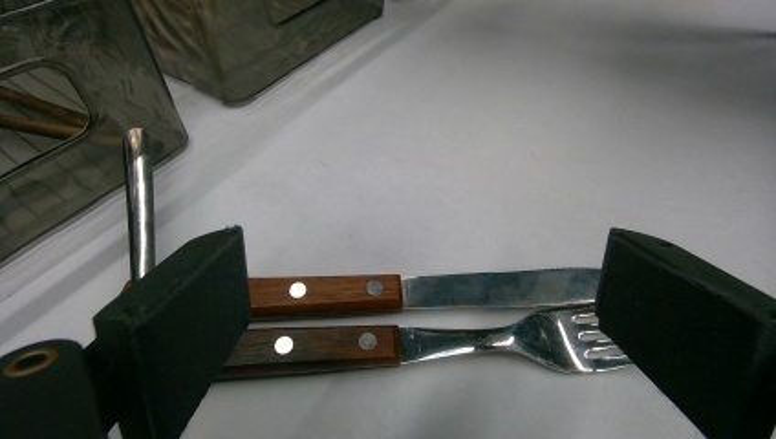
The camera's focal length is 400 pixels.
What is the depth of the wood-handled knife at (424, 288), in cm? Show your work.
Real size ≈ 1.3 cm
Edge pixels: (424, 276), (425, 309)
Size in pixels = √((425 − 424)² + (309 − 276)²) = 33 px
Distance = focal length × real size / size in pixels = 400 × 1.3 / 33 = 15.8 cm
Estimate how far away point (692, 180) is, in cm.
19.9
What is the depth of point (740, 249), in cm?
17.2
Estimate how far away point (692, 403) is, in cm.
6.9
